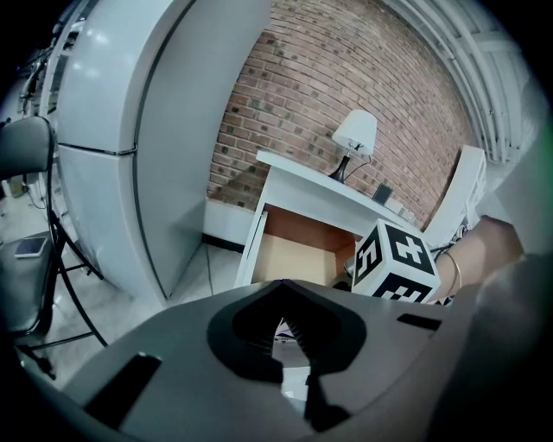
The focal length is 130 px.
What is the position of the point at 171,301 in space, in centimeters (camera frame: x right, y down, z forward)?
(-56.4, 44.5, 50.1)

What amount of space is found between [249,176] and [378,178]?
2.972 ft

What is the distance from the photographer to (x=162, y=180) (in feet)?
1.031

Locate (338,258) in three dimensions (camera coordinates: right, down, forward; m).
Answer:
(0.197, 0.137, 0.402)

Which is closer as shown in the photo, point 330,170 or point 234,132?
point 234,132

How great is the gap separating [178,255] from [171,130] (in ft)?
1.855

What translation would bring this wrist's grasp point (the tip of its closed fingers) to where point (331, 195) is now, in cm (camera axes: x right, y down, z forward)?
(9.7, -9.7, 13.9)

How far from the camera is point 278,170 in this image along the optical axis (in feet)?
0.742

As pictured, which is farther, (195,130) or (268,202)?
(195,130)

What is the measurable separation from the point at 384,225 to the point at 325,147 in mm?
744

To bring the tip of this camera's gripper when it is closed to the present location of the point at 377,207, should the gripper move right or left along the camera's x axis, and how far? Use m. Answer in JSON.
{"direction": "right", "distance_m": 0.174}

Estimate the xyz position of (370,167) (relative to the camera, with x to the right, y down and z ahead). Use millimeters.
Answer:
(625, -340, 759)

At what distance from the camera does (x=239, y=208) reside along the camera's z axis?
2.768 ft

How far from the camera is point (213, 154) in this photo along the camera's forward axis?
0.677 m

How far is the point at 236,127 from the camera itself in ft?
2.025

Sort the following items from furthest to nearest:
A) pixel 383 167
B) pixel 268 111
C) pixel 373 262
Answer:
pixel 383 167, pixel 268 111, pixel 373 262

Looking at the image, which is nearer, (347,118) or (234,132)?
(347,118)

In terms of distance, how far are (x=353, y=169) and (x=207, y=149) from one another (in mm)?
864

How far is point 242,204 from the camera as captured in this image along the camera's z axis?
33.02 inches

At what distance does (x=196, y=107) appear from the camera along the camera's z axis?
313 millimetres

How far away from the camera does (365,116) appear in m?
0.447

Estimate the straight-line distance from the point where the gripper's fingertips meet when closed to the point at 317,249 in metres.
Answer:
0.326

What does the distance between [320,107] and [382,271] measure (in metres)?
0.843

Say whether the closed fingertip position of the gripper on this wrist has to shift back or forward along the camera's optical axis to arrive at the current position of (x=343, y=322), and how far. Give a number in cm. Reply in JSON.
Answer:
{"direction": "back", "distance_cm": 6.3}

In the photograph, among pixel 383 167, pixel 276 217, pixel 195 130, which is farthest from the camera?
pixel 383 167

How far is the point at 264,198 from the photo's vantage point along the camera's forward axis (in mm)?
260

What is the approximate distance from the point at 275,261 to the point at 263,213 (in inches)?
5.68
